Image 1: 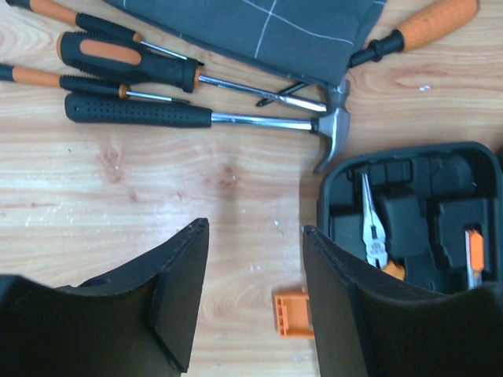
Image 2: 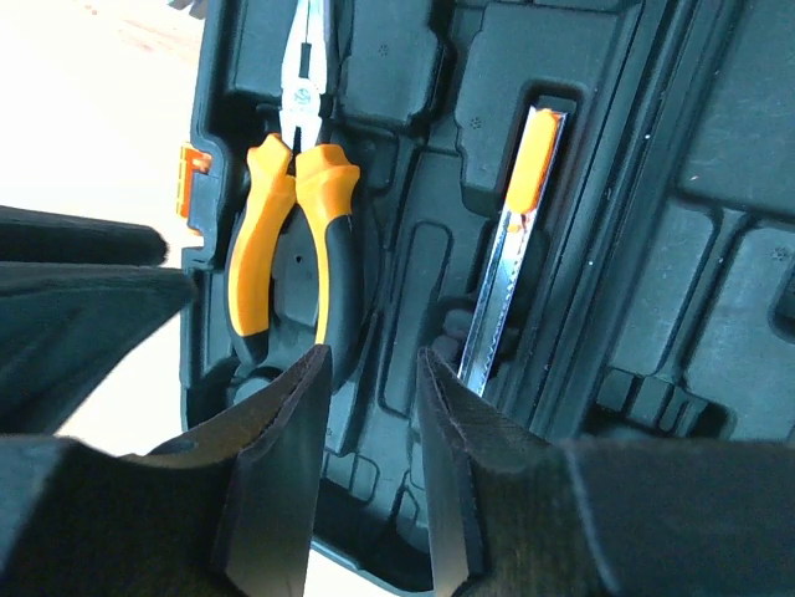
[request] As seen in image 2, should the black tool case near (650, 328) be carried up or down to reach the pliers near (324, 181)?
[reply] Up
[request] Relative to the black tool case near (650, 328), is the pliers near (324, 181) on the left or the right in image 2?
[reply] Left
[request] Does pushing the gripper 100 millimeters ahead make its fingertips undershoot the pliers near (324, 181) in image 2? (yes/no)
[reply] No
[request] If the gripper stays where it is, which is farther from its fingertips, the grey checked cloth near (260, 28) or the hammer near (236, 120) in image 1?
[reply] The grey checked cloth
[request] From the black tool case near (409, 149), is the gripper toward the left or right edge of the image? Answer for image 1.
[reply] Left
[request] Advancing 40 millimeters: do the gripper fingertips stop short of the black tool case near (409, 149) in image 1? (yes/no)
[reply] Yes
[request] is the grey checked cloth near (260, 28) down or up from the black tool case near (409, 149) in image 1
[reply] Up
